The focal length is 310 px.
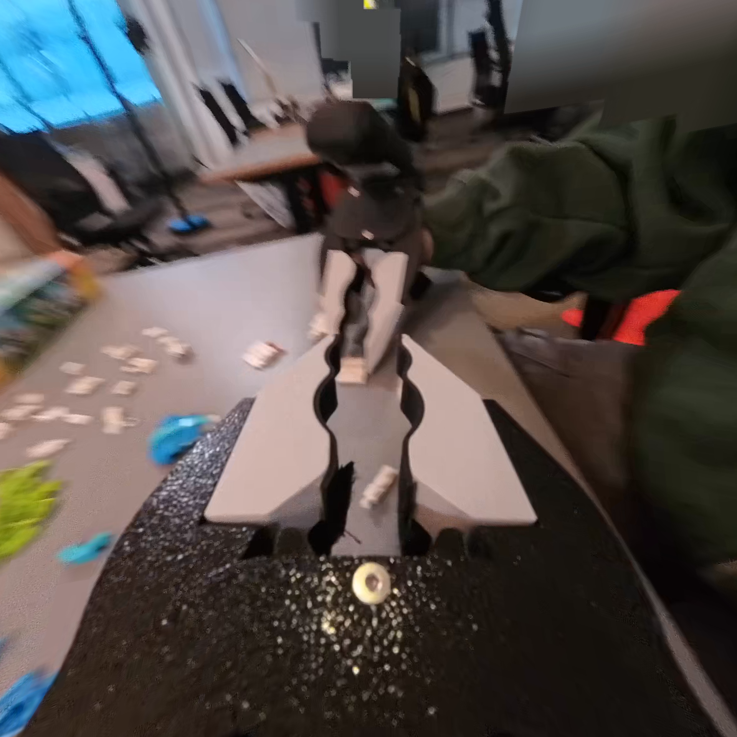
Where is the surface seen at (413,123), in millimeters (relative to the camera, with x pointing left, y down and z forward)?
(-381, -2058, 2592)

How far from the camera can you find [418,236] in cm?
24.6

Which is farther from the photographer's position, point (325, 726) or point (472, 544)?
point (472, 544)

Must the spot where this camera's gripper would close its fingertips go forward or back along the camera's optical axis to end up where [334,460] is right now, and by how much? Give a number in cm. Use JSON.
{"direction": "back", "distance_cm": 7.5}

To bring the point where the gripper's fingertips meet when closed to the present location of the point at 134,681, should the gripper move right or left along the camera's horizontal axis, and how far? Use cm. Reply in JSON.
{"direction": "left", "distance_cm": 3.1}

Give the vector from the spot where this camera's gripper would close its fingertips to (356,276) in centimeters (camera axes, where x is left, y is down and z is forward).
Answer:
(1.1, -6.4, 11.5)

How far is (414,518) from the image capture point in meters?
0.08

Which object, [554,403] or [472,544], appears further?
[554,403]

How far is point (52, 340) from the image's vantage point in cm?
41.9

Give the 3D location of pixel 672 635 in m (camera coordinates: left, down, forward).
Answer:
(-0.126, 0.111, 0.129)

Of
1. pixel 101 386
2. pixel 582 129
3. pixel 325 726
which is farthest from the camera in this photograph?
pixel 101 386

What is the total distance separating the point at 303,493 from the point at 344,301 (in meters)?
0.22

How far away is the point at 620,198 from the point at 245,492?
36.1 cm

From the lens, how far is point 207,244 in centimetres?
277.7

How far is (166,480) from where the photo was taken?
2.74 inches

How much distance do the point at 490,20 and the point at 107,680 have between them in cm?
310.5

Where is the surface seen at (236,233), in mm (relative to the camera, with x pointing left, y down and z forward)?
(1216, -1241, 2851)

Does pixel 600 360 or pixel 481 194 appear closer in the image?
pixel 481 194

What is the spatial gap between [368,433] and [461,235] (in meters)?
0.21

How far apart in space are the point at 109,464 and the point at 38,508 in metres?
0.04

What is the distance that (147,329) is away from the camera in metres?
0.40

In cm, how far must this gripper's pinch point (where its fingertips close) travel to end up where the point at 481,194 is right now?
22.5

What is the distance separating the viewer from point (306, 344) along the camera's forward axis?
317mm

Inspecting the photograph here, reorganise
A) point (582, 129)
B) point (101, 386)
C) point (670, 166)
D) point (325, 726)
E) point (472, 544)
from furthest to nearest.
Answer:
point (101, 386)
point (582, 129)
point (670, 166)
point (472, 544)
point (325, 726)

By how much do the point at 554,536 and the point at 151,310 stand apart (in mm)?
521

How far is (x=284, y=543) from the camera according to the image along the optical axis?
2.29 inches

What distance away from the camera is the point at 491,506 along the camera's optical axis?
65mm
